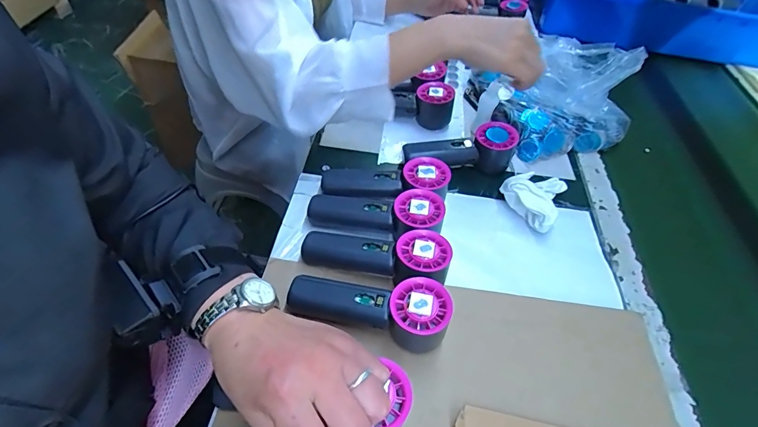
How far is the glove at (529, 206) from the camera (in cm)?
51.0
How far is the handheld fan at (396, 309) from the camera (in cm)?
37.7
